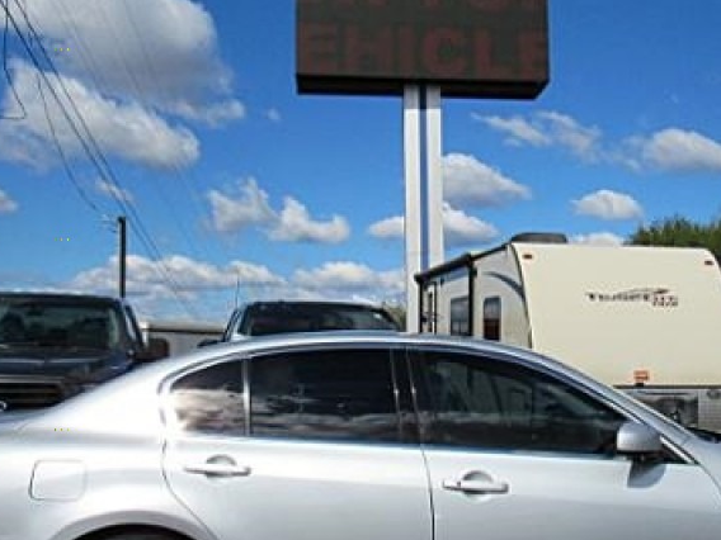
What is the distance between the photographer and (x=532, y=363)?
482cm

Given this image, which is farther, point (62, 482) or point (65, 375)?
point (65, 375)

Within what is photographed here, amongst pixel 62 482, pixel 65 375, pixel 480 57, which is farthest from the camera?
pixel 480 57

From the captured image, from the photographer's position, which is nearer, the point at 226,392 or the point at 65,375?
the point at 226,392

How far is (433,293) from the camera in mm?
16242

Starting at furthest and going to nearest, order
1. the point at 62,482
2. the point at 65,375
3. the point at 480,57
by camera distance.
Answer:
the point at 480,57, the point at 65,375, the point at 62,482

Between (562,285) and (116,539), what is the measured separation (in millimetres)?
8171

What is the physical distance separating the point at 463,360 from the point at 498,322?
26.4ft

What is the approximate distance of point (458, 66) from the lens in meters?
24.4

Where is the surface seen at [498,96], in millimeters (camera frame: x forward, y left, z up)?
(25312, -3278, 4121)

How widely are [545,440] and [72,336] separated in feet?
20.7

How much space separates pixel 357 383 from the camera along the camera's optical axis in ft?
15.6

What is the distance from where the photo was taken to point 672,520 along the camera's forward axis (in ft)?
14.3

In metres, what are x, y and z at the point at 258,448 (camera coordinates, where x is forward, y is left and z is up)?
(4.56, 0.43, -0.75)

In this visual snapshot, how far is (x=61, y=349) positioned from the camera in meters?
9.57

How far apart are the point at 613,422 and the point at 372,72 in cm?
2011

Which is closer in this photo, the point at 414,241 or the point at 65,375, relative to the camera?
the point at 65,375

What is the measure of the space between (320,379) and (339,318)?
7344 mm

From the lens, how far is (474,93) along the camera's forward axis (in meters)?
25.0

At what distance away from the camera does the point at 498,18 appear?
2482 centimetres

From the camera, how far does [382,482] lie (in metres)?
4.43

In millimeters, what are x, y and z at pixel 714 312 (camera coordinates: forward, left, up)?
(11940, -4034, -484)

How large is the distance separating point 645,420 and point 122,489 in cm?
224
